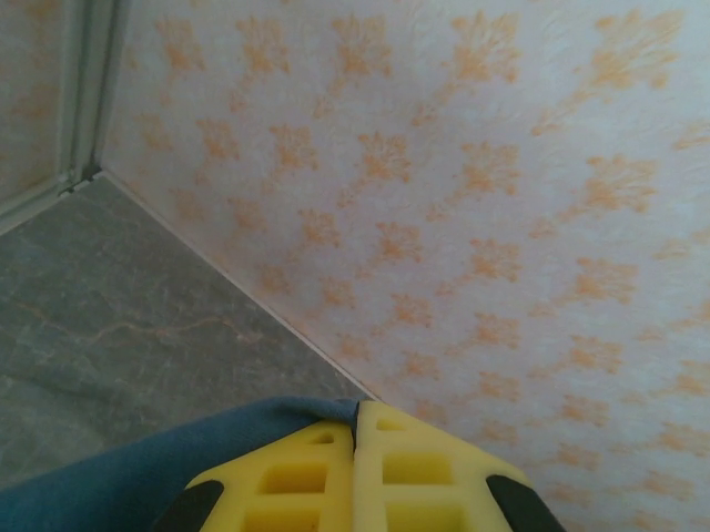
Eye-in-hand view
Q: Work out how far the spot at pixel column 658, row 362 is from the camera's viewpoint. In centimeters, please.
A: 40.8
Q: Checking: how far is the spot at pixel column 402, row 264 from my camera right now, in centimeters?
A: 46.5
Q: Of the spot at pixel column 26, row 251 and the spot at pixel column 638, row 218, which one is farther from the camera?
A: spot at pixel column 26, row 251
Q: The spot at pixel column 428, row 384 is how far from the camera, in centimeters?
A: 57.1
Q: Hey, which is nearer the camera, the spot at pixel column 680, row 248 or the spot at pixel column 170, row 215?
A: spot at pixel column 680, row 248
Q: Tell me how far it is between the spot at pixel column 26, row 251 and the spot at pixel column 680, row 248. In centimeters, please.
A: 61.8
